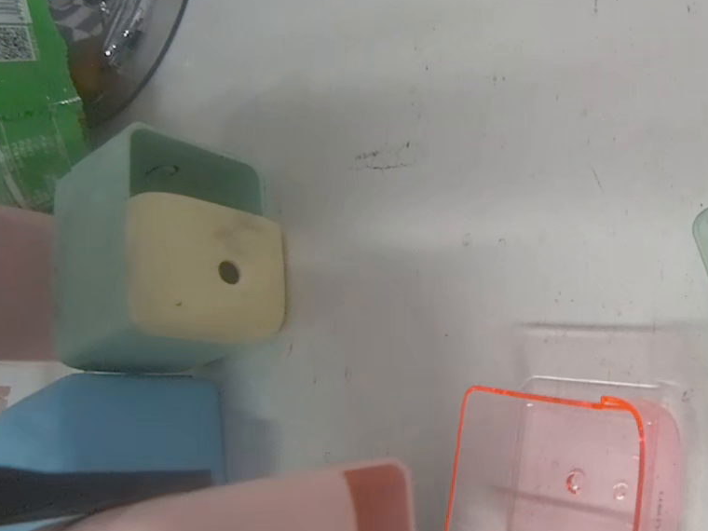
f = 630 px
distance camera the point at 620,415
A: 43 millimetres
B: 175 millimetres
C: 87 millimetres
B
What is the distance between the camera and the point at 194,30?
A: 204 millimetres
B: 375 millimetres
B
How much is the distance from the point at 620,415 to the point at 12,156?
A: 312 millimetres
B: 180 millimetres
A
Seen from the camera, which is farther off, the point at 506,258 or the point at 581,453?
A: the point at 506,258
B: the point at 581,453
A
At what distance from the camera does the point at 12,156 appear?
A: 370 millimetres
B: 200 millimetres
A
